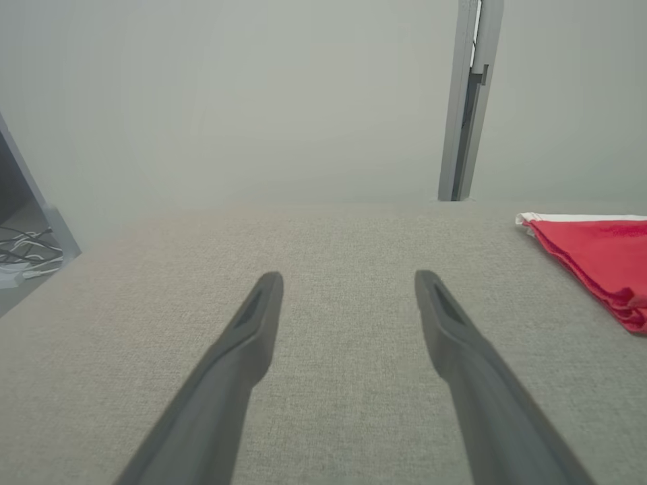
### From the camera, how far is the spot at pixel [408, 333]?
~22.8 cm.

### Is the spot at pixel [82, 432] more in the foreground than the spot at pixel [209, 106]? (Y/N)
Y.

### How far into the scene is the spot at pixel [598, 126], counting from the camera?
~57.4 cm.

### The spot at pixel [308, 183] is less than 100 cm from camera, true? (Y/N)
Y.

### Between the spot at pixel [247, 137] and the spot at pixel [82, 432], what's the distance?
~57.3 cm.

